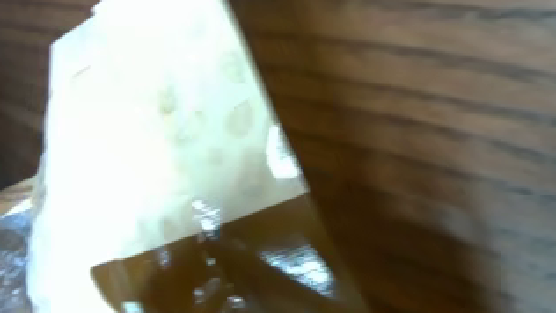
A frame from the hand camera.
the spot at pixel column 482, row 312 z-depth: 0.112m.
Euclidean distance the spot at pixel column 210, row 148 to the spot at pixel column 482, row 312: 0.068m.
the spot at pixel column 178, row 76 depth beyond the spot at pixel column 438, row 13: 0.033m.
the spot at pixel column 389, row 20 camera distance: 0.104m.
measured depth of the spot at pixel column 210, row 148: 0.130m.
the spot at pixel column 340, row 166–the spot at pixel column 438, row 13 distance: 0.040m.
the spot at pixel column 389, row 20–the spot at pixel column 178, row 76 distance: 0.049m.
